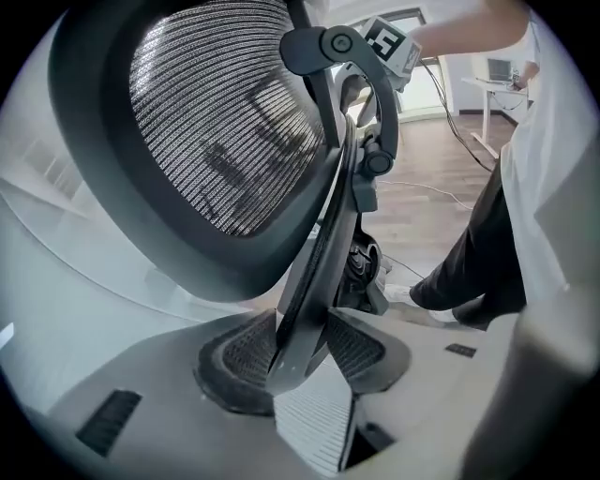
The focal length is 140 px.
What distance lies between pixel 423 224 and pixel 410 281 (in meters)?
0.493

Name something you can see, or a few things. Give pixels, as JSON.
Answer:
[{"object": "dark frame rib", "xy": [309, 310]}]

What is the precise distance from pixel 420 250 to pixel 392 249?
0.216 m

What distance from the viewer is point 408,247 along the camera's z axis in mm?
941

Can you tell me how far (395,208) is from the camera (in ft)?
3.791

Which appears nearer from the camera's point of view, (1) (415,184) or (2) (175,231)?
(2) (175,231)

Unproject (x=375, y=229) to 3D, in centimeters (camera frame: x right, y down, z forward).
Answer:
(66.7, -9.2, 118.0)

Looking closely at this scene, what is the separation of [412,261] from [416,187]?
767 millimetres

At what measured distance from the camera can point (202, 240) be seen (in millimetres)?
80

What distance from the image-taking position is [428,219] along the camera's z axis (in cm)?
92.5

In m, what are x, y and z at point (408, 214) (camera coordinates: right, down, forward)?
(0.938, -0.222, 1.056)

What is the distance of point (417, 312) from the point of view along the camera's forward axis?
69.5cm

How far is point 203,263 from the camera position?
0.083m

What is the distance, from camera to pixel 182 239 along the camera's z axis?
72mm

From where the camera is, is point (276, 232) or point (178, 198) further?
point (276, 232)

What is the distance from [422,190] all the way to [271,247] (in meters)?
1.585

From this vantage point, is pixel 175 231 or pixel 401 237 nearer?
pixel 175 231

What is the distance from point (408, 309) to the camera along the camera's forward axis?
2.432 ft
